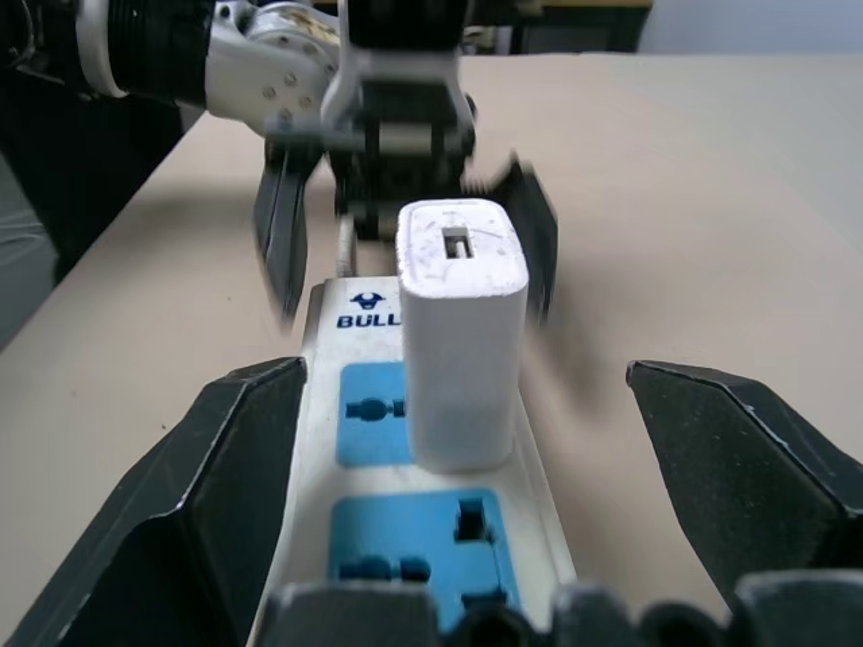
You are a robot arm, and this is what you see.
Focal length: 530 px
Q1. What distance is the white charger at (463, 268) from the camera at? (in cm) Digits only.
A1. 8.9

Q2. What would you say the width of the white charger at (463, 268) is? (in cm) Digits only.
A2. 2.0

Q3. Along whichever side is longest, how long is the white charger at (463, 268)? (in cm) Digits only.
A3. 5.4

